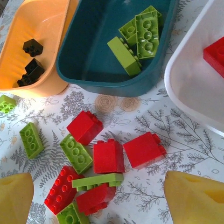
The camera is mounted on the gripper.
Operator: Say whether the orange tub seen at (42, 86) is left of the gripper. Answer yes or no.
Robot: Yes.
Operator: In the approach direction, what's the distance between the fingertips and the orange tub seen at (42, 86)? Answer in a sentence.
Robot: Looking down the gripper's axis, the fingertips are behind the orange tub seen at (42, 86) by 9.0 inches.
